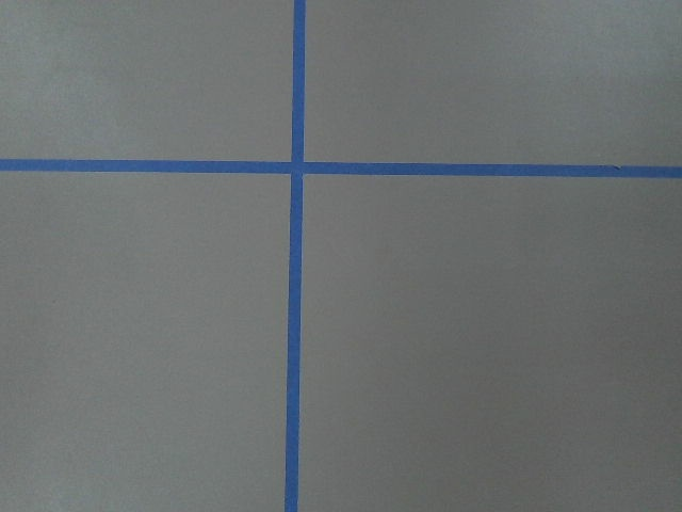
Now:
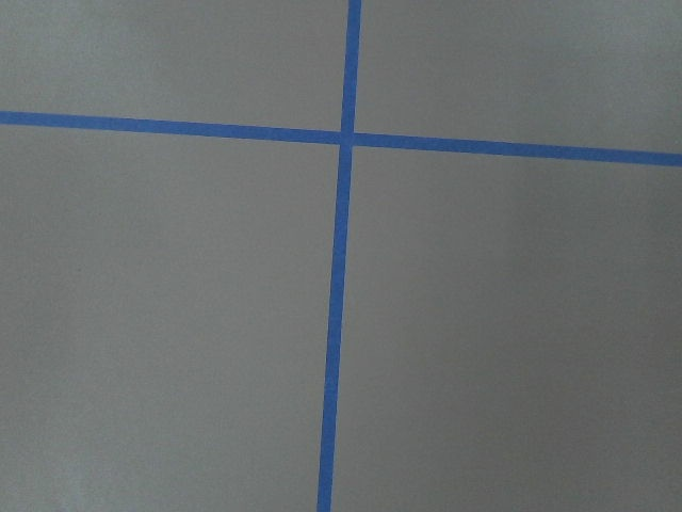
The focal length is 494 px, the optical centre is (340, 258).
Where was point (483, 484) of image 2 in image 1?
[440, 482]
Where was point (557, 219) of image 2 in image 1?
[494, 230]
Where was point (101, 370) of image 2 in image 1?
[78, 394]
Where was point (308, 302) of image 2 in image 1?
[269, 319]
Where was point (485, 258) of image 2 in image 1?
[430, 270]
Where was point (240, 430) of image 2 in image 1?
[210, 443]
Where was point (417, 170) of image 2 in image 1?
[363, 193]
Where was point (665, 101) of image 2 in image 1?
[585, 119]
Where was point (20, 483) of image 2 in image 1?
[5, 506]
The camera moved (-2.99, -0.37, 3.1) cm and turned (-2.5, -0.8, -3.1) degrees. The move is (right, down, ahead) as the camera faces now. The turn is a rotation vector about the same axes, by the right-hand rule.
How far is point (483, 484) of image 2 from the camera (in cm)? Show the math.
In image 1: (440, 482)
Lens distortion: small
Corrected for the turn = (440, 482) rotated by (2.5, 0.8, 3.1) degrees = (434, 462)
Parallax in x = 434 - 483 = -49 px
Pixels from centre = 434 - 340 = 94 px
Depth = (focal length * move right - pixels from centre * move ahead) / parallax = (494 * (-2.99) - 94 * 3.1) / (-49) = (-1477.06 - 291.4) / (-49) = -1768.46 / (-49) = 36.1 cm
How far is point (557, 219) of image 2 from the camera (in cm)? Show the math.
In image 1: (494, 230)
Lens distortion: small
Corrected for the turn = (494, 230) rotated by (2.5, 0.8, 3.1) degrees = (504, 217)
Parallax in x = 504 - 557 = -53 px
Pixels from centre = 504 - 340 = 164 px
Depth = (focal length * move right - pixels from centre * move ahead) / parallax = (494 * (-2.99) - 164 * 3.1) / (-53) = (-1477.06 - 508.4) / (-53) = -1985.46 / (-53) = 37.5 cm
